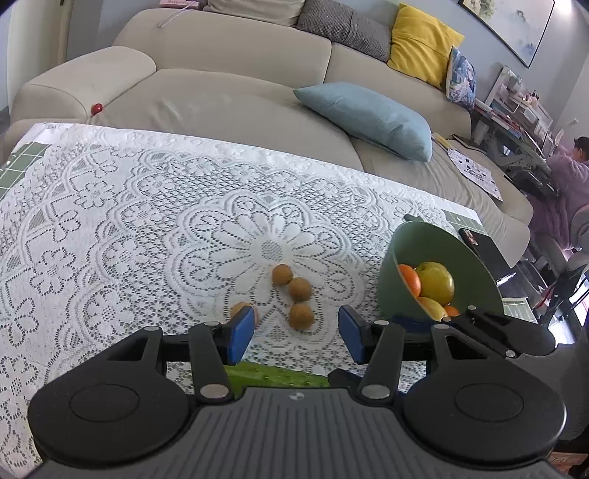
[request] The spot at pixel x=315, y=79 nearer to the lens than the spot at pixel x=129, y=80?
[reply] nope
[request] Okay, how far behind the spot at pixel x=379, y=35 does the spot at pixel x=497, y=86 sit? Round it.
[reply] around 0.22 m
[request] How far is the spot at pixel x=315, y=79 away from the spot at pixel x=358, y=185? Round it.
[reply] around 0.81 m
